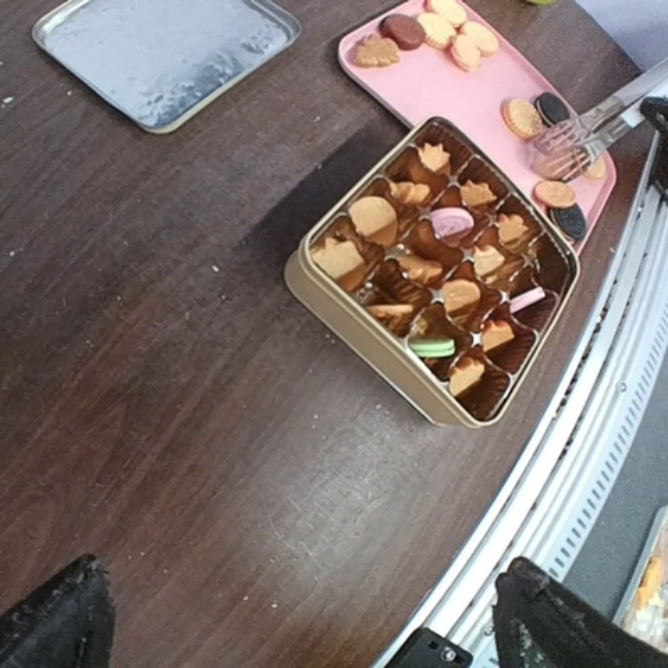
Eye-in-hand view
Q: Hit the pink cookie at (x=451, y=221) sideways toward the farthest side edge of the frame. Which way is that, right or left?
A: left
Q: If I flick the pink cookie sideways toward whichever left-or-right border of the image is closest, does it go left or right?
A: right
